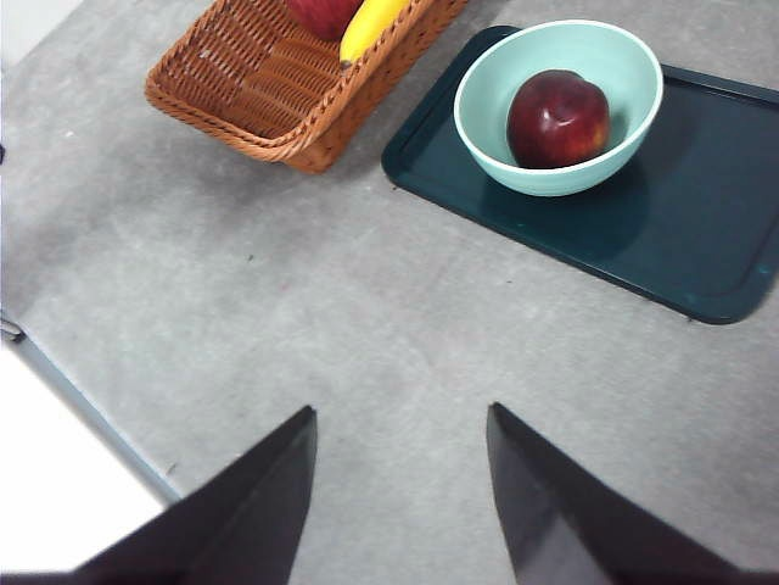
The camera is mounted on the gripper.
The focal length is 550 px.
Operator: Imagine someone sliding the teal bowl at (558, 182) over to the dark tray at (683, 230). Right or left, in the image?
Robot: Right
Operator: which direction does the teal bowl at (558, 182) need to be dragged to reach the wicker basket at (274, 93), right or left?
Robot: Left
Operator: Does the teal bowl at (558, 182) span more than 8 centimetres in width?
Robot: Yes
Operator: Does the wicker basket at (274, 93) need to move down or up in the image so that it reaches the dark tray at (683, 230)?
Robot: Down
